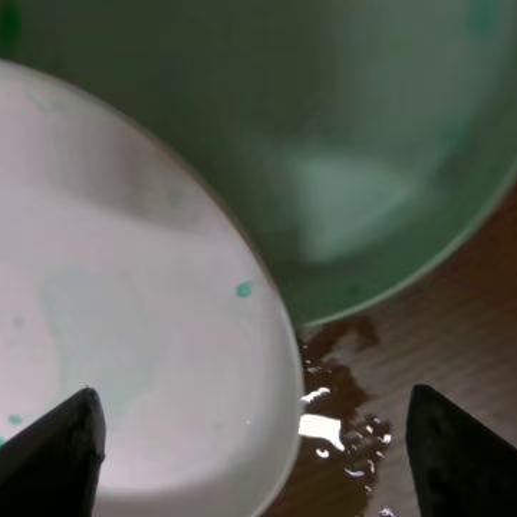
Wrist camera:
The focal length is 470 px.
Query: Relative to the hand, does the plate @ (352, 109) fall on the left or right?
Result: Compared with the jaws, the plate @ (352, 109) is off to the right.
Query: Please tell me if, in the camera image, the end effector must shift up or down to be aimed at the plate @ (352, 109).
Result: To line up on the plate @ (352, 109), the camera view shows the gripper should go up.
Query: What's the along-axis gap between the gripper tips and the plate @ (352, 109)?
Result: The plate @ (352, 109) lies ahead of the gripper tips, along the gripper axis, by 3 in.
